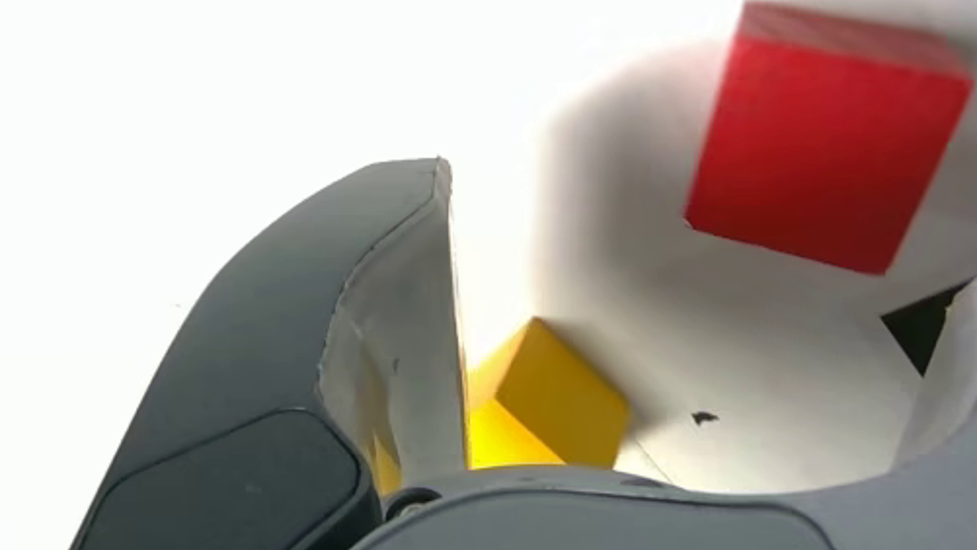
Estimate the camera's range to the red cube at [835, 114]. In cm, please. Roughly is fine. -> 14 centimeters, roughly.
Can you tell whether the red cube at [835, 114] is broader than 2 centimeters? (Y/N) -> Y
